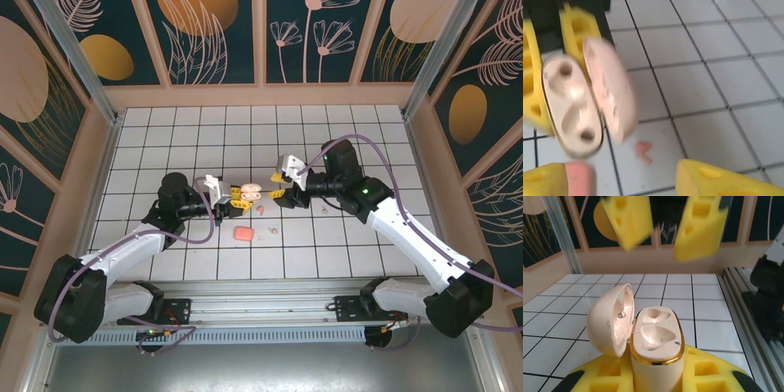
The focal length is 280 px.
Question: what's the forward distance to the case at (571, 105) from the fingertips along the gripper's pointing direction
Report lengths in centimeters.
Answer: About 4.7 centimetres.

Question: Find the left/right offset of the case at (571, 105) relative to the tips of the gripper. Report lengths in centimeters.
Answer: Left 2.3 centimetres.

